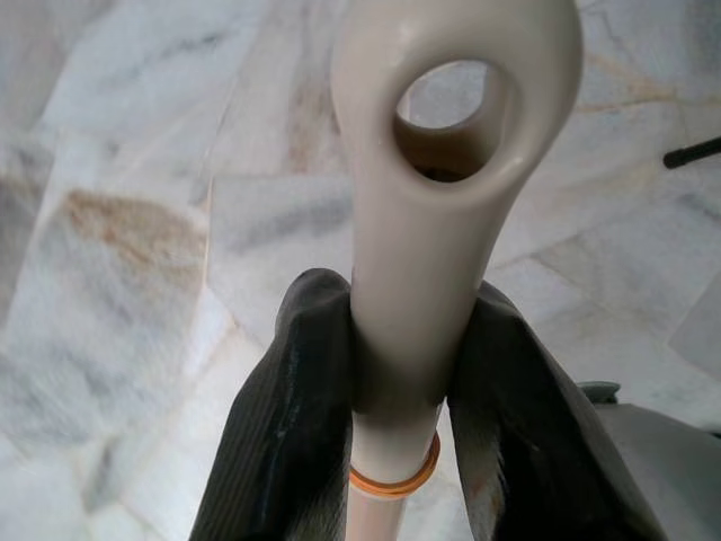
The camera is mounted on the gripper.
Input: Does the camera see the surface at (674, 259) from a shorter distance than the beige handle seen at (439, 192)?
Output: no
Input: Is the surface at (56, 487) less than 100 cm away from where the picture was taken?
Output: yes
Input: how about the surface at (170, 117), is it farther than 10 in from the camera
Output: yes
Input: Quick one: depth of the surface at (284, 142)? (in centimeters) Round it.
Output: I'd estimate 75 cm.
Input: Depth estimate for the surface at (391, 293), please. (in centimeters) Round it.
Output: Close to 7 cm.
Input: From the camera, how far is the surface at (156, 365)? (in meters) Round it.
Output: 0.72 m, roughly.
